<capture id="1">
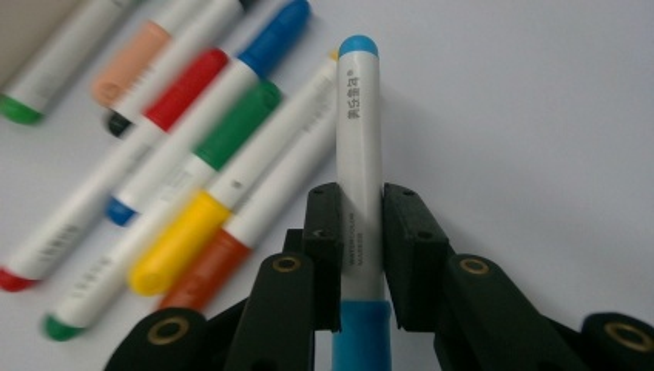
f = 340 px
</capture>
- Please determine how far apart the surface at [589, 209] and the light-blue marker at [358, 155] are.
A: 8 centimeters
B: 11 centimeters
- B
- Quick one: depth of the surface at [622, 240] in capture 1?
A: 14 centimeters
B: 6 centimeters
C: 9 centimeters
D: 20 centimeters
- A
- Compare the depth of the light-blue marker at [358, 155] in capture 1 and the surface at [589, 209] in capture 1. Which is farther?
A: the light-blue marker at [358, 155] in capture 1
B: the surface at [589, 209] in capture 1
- B
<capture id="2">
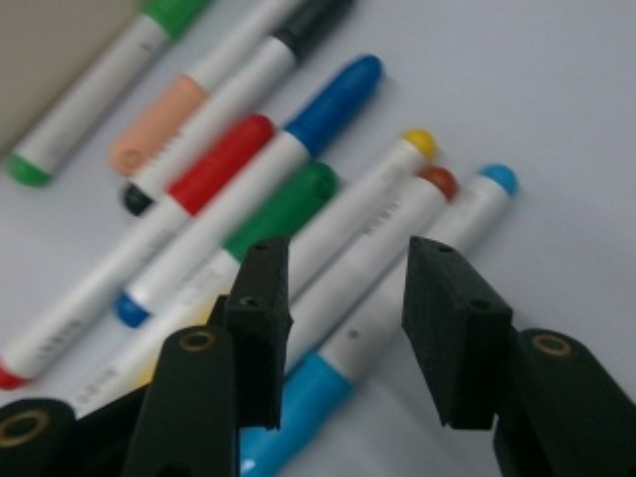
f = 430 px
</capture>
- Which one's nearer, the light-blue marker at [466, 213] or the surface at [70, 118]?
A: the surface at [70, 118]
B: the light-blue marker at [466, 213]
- B
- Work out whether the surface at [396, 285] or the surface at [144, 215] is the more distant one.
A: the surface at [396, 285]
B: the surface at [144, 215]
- B
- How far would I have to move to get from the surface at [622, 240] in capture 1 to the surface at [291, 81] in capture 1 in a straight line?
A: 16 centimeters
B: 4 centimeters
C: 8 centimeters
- A
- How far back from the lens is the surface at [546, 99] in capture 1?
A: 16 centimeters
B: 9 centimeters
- A
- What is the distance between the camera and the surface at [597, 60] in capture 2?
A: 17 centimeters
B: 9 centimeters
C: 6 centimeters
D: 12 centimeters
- A
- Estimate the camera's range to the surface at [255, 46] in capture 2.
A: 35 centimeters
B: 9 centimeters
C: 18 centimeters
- C
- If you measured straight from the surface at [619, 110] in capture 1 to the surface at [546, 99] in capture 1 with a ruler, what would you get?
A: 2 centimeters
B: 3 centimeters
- B
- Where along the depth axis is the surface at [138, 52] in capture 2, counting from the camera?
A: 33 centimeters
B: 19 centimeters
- B
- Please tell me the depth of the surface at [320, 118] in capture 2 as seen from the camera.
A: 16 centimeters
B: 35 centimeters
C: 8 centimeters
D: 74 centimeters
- A
